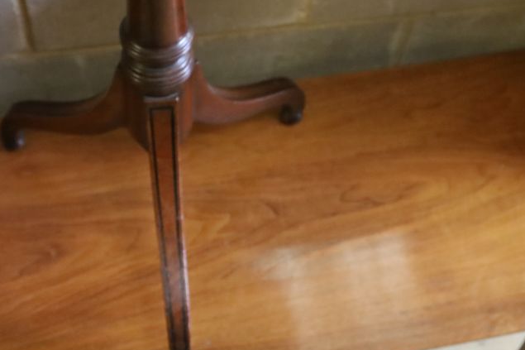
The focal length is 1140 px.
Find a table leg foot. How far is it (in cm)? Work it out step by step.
Location: (65, 116)
Edges: (1, 131), (123, 103)
Span in the image = √((123 - 1)² + (131 - 103)²) = 125 px
Actual span ≈ 15.4 cm
Depth = focal length · actual span / span in the image = 1140 · 15.4 / 125 = 140.4 cm
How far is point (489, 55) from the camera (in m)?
1.601
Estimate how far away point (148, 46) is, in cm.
118.3
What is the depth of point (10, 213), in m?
1.392
